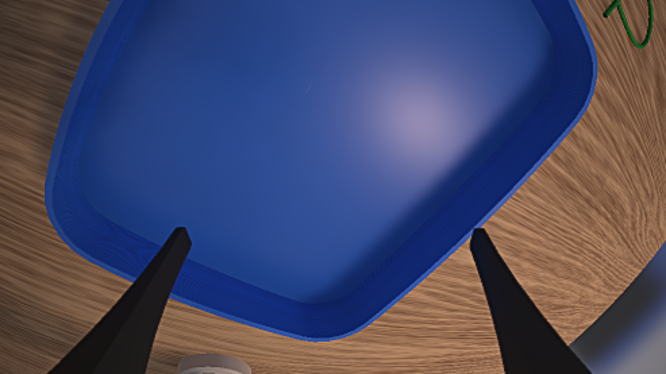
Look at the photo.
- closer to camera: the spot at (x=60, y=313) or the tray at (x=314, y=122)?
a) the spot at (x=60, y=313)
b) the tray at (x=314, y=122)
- b
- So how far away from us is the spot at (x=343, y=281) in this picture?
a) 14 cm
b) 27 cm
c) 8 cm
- b
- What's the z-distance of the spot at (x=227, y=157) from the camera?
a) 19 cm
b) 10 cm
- a
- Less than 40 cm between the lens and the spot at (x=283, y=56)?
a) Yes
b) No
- a
